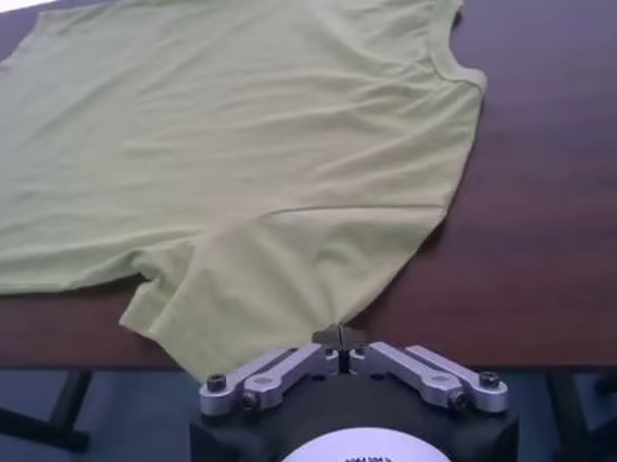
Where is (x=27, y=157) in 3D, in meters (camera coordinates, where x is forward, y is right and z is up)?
(0.424, -0.284, 0.074)

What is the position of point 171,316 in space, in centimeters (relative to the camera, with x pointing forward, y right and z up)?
(26.6, -8.8, -5.5)

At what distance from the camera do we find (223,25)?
1.610 feet

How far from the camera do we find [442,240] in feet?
0.855

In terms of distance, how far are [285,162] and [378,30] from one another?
182 mm

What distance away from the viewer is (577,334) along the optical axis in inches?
8.25

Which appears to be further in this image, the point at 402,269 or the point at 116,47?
the point at 116,47

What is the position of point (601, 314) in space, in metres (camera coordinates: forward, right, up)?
(0.212, 0.155, -0.044)

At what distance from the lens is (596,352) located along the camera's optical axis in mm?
203

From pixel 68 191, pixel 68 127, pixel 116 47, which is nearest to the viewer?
pixel 68 191

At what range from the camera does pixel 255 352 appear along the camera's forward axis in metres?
0.247

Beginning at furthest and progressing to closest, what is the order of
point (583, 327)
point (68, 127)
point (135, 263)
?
point (68, 127), point (135, 263), point (583, 327)

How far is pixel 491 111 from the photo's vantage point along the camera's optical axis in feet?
1.028

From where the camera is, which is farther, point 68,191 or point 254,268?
point 68,191

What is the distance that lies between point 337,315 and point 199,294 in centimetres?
9.4

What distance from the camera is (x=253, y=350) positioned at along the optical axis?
0.248 metres

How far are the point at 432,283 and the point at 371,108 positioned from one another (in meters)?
0.165

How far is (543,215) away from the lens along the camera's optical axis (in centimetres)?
25.3

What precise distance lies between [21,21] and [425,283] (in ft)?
2.474

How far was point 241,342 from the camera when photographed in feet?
0.831

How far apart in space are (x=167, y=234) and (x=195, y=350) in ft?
0.333

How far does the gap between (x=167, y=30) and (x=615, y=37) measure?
47.3 centimetres

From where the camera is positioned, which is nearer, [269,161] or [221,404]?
[221,404]
